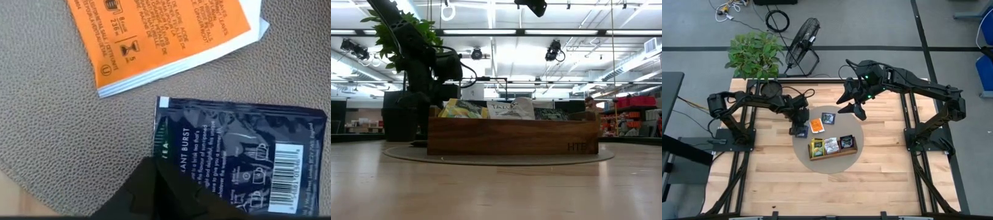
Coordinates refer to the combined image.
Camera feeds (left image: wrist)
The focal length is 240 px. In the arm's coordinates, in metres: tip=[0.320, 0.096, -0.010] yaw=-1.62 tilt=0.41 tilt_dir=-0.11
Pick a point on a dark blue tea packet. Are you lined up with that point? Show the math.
Dark blue tea packet: at (244, 155)
Spot straight below the gripper: (155, 170)
Error right in the picture ≈ 0.039 m
Error up in the picture ≈ 0.006 m
Picture right, in the arm's axes = (cos(yaw), sin(yaw)) = (cos(-1.62), sin(-1.62)) = (-0.049, -0.999)
Picture up, in the arm's axes = (-sin(yaw), cos(yaw)) = (0.999, -0.049)
Move = error right × picture right + error up × picture up = 0.039 × (-0.049, -0.999) + 0.006 × (0.999, -0.049) = (0.004, -0.039) m
New position = tip + move = (0.320, 0.096) + (0.004, -0.039) = (0.324, 0.057) m
Length of the move = √(0.004² + (-0.039)²) = 0.039 m
Lined up (within 0.02 m)? 0.039 ≥ 0.02, so no
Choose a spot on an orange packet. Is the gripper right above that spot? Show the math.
Orange packet: at (161, 28)
Spot straight below the gripper: (155, 170)
Error right in the picture ≈ 0.002 m
Error up in the picture ≈ 0.060 m
Picture right, in the arm's axes = (cos(yaw), sin(yaw)) = (cos(-1.62), sin(-1.62)) = (-0.049, -0.999)
Picture up, in the arm's axes = (-sin(yaw), cos(yaw)) = (0.999, -0.049)
Move = error right × picture right + error up × picture up = 0.002 × (-0.049, -0.999) + 0.060 × (0.999, -0.049) = (0.060, -0.005) m
New position = tip + move = (0.320, 0.096) + (0.060, -0.005) = (0.380, 0.091) m
Length of the move = √(0.060² + (-0.005)²) = 0.060 m
Lined up (within 0.02 m)? 0.060 ≥ 0.02, so no
